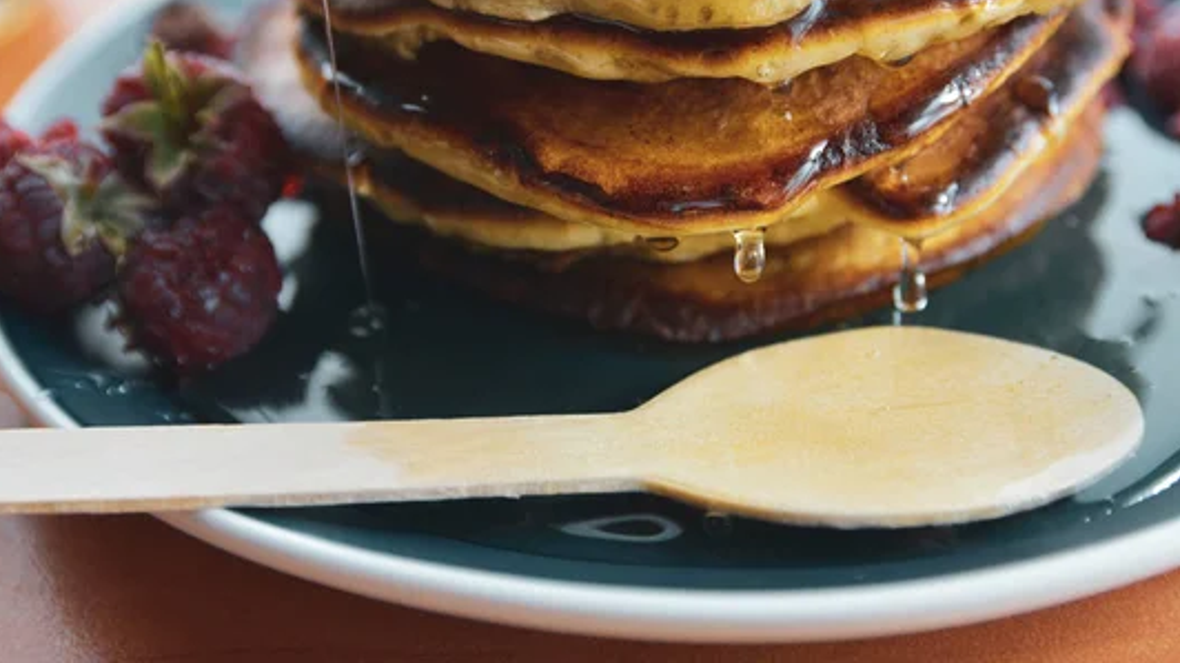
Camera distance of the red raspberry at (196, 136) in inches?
11.0
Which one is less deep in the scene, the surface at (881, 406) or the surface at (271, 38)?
surface at (881, 406)
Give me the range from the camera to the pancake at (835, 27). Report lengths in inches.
9.7
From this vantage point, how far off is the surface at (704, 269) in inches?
10.6
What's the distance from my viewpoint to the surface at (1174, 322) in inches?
10.3
